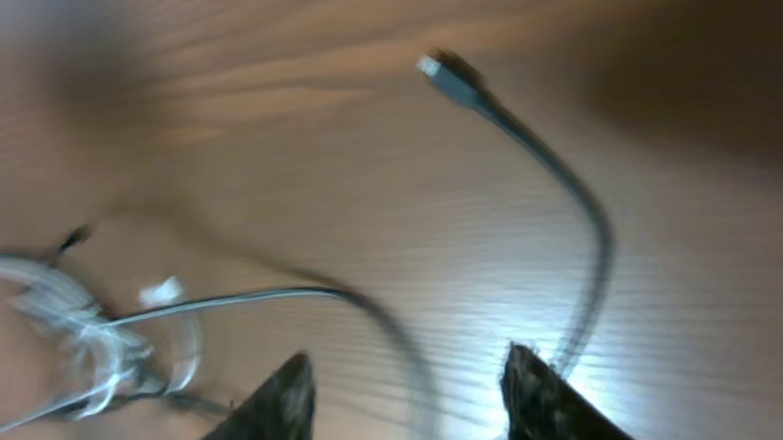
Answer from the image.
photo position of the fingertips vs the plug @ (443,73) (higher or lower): Lower.
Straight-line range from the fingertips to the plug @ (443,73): 137 mm.
